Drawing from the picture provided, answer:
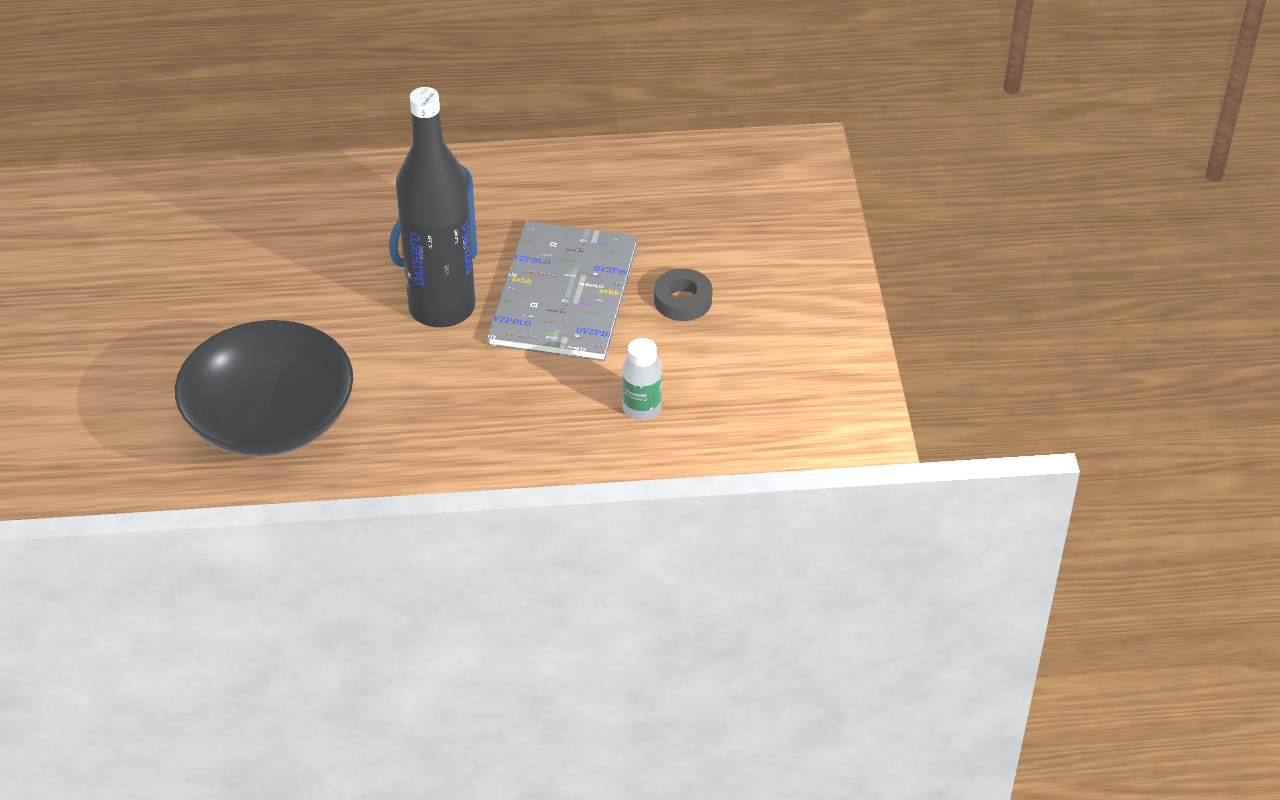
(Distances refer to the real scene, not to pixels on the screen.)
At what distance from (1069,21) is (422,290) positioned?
1888mm

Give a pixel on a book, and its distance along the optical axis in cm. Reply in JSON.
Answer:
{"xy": [563, 291], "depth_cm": 260.5}

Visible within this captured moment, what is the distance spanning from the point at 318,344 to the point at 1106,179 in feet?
5.59

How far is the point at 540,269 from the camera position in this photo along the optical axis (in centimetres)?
263.0

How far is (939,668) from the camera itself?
198.2cm

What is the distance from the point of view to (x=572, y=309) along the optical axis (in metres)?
2.59

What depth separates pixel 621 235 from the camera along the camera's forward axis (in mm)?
2669

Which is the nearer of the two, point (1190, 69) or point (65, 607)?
point (65, 607)

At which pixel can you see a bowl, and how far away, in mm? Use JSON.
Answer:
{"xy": [264, 387], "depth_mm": 2513}

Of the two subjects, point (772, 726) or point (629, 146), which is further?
point (629, 146)

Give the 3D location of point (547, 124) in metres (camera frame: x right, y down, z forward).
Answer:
(-0.155, -0.461, 3.860)

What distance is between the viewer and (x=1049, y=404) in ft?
11.23

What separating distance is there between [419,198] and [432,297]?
0.472 feet

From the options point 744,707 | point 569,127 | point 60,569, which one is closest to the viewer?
point 60,569

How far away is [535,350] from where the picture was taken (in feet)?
8.39

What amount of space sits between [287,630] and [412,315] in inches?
30.69

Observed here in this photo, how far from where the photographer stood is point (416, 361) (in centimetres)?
254.7

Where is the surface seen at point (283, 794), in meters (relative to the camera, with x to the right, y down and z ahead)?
(-0.315, 0.348, 2.035)

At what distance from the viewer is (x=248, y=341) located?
251.9cm
